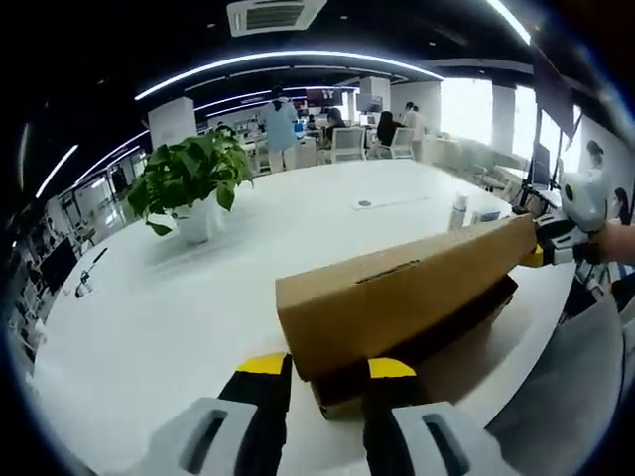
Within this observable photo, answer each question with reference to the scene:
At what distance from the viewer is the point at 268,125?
2130 millimetres

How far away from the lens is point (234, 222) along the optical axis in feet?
1.920

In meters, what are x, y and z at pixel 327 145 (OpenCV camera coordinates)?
(0.006, -1.578, 2.601)

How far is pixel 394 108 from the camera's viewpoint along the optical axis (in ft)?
15.104

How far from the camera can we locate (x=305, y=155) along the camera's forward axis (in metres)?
2.798

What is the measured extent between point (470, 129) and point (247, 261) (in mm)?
5055

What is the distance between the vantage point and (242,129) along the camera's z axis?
5096 mm

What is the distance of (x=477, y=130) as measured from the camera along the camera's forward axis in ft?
9.629

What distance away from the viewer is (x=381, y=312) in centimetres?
9.6

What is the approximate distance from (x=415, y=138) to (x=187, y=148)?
344.3cm

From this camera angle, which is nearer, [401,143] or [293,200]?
[293,200]

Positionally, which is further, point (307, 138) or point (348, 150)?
point (307, 138)

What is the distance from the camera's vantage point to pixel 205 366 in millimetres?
237

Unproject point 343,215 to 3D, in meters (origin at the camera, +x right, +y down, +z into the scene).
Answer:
(0.045, -0.118, 0.563)

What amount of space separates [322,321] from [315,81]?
692.5 cm

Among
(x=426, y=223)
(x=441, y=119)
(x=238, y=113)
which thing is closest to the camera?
(x=426, y=223)

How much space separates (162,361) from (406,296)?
369mm
